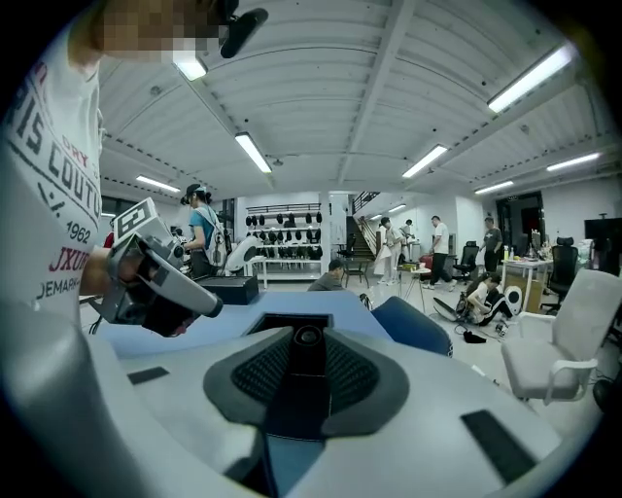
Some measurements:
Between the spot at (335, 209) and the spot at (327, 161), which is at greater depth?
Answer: the spot at (335, 209)
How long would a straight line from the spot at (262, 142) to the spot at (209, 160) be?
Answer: 1.21 metres
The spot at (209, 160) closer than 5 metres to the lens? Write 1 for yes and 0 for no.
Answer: 1
